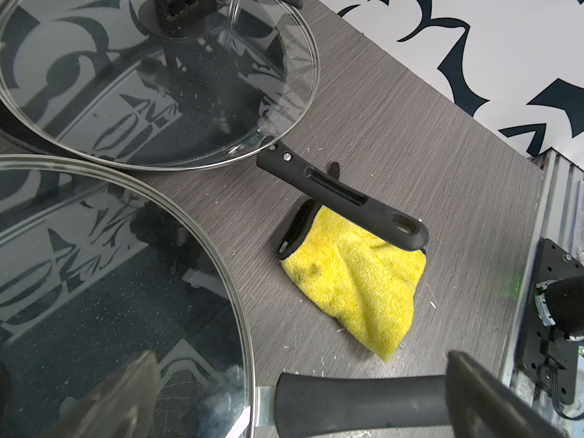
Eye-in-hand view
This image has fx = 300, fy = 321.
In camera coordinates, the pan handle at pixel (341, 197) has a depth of 25 centimeters.
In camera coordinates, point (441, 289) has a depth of 38 centimeters.
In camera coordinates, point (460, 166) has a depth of 48 centimeters.
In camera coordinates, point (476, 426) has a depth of 8 centimeters.
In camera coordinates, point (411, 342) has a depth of 34 centimeters.
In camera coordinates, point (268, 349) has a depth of 30 centimeters.
